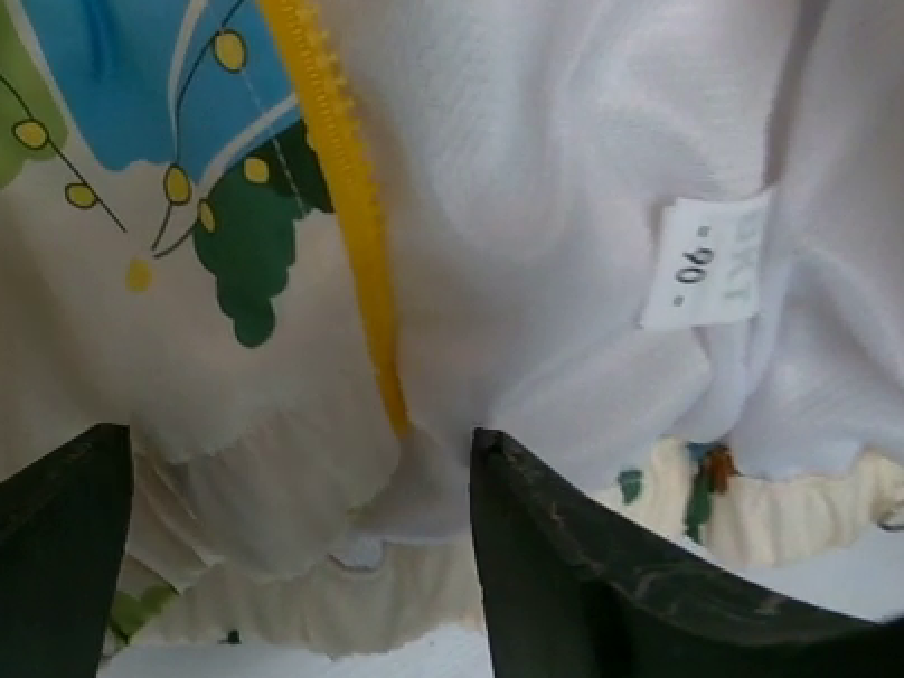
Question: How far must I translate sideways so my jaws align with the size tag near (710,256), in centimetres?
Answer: right: 6.8

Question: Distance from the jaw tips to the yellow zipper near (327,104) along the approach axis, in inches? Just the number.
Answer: 0.8

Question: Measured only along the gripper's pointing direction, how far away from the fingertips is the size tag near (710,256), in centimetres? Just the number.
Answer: 2.1

